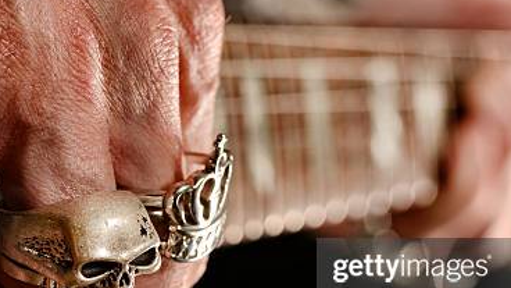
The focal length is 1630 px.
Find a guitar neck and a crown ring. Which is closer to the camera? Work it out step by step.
Guitar neck: pixel (347, 117), depth ≈ 67.0 cm
Crown ring: pixel (195, 208), depth ≈ 37.1 cm
Comparison: 37.1 < 67.0
Answer: crown ring
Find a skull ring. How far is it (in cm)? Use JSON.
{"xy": [82, 255], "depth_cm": 35.2}
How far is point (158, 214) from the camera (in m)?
0.37
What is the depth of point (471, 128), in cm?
76.3
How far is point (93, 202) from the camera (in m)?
0.36
